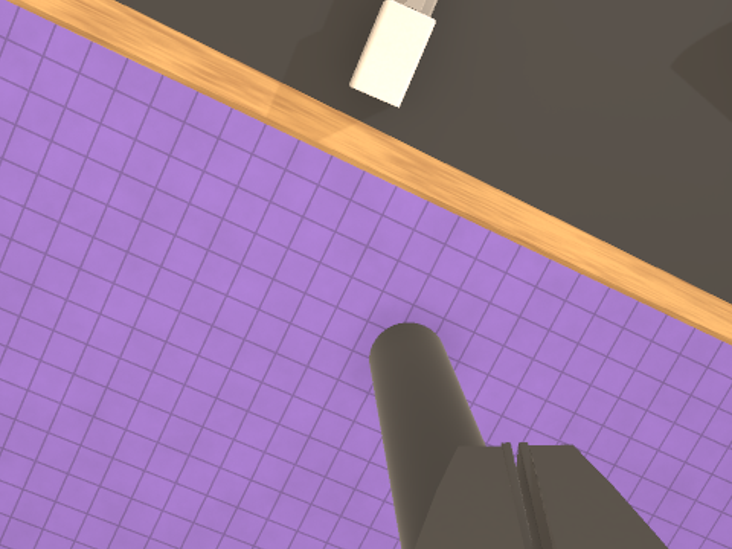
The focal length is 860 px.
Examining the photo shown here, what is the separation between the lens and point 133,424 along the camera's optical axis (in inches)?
40.01

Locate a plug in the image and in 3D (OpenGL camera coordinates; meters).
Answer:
(401, 31), at (0.010, 0.069, -0.241)

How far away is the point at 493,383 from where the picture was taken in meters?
1.030

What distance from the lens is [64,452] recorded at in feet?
3.347

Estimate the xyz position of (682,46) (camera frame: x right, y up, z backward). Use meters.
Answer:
(0.096, 0.069, -0.259)

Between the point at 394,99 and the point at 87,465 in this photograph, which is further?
the point at 87,465

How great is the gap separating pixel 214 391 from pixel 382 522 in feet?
0.870

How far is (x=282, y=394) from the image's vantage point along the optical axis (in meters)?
1.017

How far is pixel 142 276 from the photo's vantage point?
97.0 cm

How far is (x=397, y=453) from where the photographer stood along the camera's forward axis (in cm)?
73.7

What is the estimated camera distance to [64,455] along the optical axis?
1021mm

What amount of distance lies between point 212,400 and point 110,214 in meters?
0.245

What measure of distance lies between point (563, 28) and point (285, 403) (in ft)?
2.665

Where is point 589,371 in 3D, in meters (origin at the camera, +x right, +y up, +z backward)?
(0.267, -0.115, -1.033)

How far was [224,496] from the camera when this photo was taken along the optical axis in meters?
1.048

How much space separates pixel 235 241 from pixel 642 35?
74.5 centimetres
